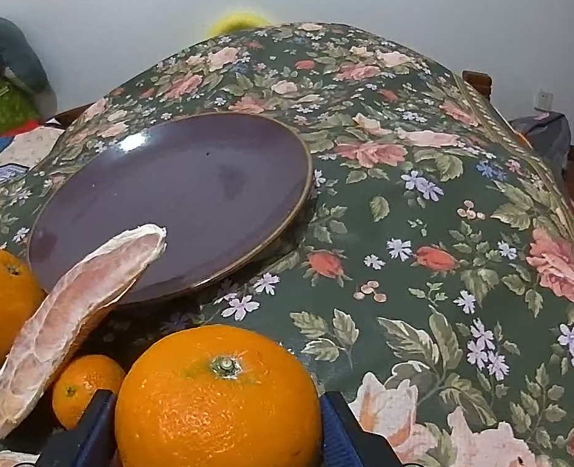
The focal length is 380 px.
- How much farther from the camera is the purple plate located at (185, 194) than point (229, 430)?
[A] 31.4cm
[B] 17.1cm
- [B] 17.1cm
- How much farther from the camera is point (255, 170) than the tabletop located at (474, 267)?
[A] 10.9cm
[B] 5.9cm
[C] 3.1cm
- [B] 5.9cm
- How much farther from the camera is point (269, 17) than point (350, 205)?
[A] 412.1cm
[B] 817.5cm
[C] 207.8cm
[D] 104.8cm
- [D] 104.8cm
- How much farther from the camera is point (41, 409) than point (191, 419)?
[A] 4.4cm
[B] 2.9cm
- [A] 4.4cm
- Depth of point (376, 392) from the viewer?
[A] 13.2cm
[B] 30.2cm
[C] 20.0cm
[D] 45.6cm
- [A] 13.2cm
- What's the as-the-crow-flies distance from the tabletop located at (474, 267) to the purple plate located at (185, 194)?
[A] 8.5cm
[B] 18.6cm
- [B] 18.6cm
